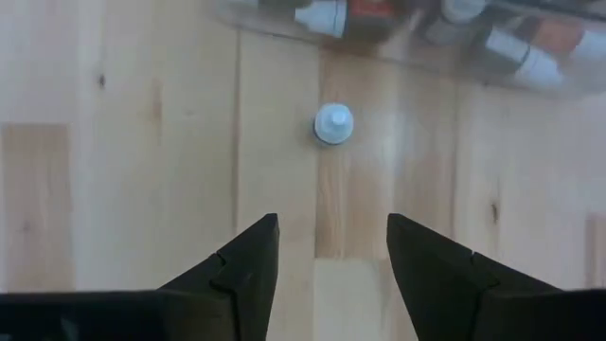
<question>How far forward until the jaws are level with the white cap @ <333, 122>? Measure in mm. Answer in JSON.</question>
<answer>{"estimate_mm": 31}</answer>
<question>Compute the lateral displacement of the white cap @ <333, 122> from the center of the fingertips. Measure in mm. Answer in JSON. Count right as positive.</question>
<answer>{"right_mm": 2}</answer>
